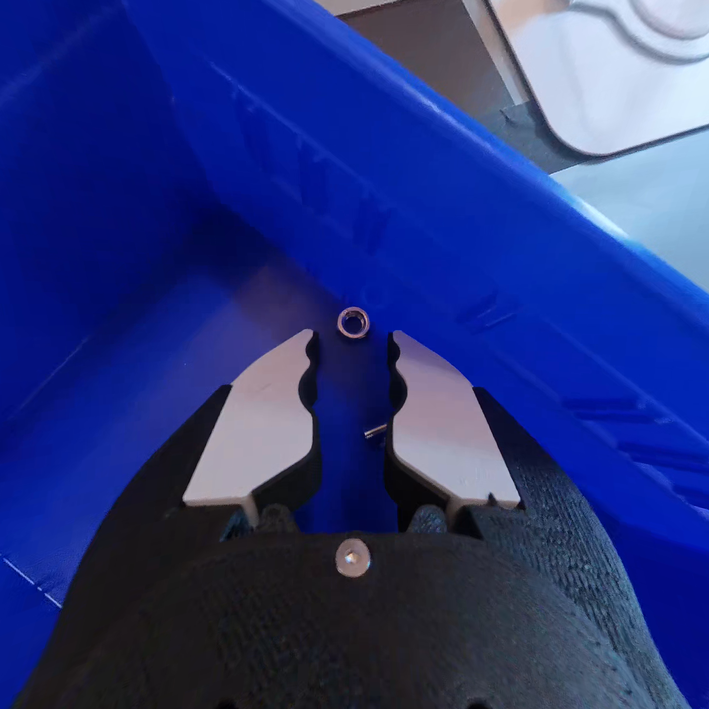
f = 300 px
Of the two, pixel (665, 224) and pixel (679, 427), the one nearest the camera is pixel (679, 427).
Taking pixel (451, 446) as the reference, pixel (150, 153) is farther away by four centimetres.
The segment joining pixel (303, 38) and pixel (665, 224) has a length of twenty-three centimetres.
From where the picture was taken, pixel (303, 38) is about six centimetres away.
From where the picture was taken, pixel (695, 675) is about ten centimetres away.
